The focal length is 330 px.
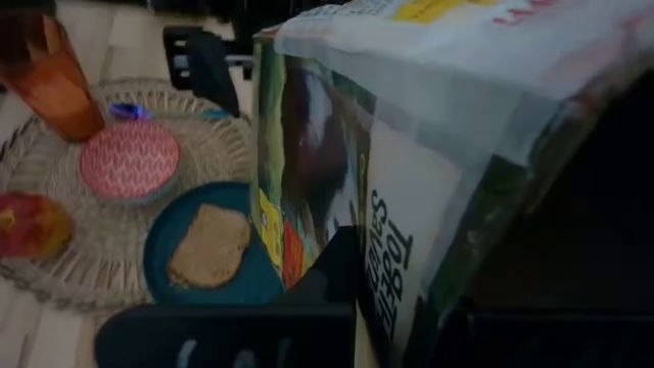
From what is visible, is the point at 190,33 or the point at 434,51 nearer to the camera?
the point at 434,51

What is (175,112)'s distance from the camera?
547 millimetres

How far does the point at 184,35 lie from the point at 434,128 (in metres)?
0.28

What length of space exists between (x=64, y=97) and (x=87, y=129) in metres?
0.07

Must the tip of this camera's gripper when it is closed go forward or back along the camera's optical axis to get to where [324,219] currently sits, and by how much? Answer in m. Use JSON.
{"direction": "forward", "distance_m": 0.021}

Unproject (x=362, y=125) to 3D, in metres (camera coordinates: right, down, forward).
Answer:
(0.009, -0.018, 0.095)

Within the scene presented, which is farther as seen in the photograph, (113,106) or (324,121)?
(113,106)

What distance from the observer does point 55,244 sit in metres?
0.38

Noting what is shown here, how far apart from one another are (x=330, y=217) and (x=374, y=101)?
5.1 cm

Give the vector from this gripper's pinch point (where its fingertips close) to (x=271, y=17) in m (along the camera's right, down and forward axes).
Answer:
(-0.066, -0.181, 0.206)

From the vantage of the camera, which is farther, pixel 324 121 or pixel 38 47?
pixel 38 47

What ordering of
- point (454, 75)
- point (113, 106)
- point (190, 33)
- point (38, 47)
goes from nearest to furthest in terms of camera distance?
point (454, 75), point (190, 33), point (38, 47), point (113, 106)

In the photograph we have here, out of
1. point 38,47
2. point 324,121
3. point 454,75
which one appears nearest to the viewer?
point 454,75

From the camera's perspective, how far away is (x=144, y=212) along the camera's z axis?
0.46 m

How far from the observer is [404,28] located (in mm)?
85

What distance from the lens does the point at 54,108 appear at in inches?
16.57

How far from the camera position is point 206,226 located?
0.47m

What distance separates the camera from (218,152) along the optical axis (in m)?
0.53

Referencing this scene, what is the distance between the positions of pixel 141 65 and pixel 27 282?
1.253 ft

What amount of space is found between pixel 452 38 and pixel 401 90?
0.01m

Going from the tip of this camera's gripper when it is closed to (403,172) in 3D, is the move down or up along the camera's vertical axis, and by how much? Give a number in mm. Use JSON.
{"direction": "up", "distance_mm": 22}

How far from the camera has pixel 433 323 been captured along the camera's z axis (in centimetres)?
4.9

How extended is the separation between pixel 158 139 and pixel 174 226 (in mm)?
121

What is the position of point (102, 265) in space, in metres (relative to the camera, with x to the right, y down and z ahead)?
(-0.290, 0.100, 0.419)

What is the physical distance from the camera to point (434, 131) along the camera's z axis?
0.07 meters

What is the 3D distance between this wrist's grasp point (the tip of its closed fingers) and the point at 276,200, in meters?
0.09

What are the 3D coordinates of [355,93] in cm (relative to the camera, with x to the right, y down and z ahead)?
(0.8, -2.8, 9.7)
